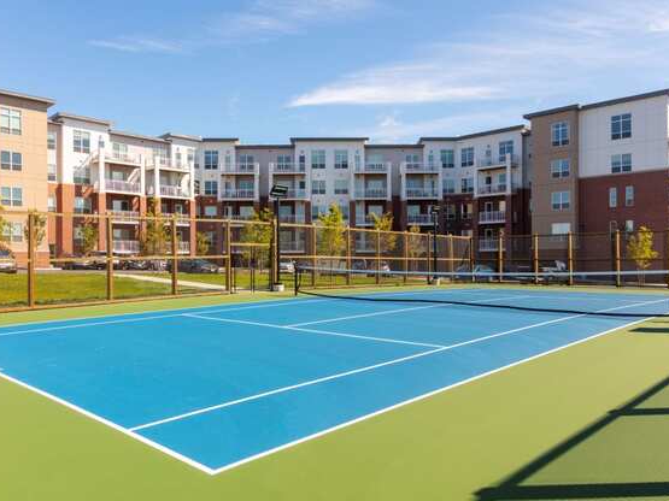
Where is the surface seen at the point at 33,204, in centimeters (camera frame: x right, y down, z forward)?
(-2736, -421, 5271)

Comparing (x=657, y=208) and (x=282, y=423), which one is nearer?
(x=282, y=423)

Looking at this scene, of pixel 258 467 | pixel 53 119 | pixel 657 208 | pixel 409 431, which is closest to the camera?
pixel 258 467

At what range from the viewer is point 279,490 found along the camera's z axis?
12.8 feet

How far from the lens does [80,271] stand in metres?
27.9

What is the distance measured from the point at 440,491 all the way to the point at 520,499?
0.50 m

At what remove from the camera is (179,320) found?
13602 millimetres

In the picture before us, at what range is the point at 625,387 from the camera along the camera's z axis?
6.79m

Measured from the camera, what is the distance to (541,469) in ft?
13.9

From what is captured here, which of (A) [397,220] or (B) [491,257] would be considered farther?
(A) [397,220]

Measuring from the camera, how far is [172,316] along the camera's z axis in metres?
14.7

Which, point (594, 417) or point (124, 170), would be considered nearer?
point (594, 417)

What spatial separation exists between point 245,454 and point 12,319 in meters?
12.1

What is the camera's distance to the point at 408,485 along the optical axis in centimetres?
398

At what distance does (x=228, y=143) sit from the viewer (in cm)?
7645

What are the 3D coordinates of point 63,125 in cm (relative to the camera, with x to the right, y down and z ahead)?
(-2840, -1306, 6085)

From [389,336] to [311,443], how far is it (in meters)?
6.01

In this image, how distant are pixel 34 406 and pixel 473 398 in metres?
4.62

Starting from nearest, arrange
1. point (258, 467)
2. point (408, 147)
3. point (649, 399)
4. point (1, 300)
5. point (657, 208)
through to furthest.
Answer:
point (258, 467)
point (649, 399)
point (1, 300)
point (657, 208)
point (408, 147)

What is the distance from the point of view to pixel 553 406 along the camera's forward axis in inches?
234

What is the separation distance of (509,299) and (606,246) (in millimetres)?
32503

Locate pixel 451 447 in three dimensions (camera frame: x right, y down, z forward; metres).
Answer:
(0.94, 1.59, 4.74)

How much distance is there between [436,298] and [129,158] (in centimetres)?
5584
